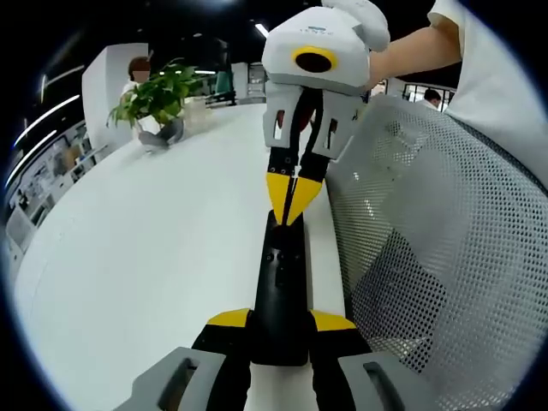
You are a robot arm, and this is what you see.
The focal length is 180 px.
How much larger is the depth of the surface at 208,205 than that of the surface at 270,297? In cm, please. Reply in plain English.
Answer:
The camera's distance to the surface at 208,205 is greater than its distance to the surface at 270,297 by 10cm.
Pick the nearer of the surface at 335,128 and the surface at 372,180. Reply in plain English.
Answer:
Comparing the surface at 335,128 and the surface at 372,180, the smaller distance from the camera belongs to the surface at 335,128.
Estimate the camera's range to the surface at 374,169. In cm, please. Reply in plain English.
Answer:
The distance from the camera to the surface at 374,169 comes out to 19cm.
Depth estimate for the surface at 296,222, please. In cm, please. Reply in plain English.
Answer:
The distance between the lens and the surface at 296,222 is 18cm.
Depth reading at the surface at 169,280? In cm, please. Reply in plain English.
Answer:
The depth of the surface at 169,280 is 14cm.
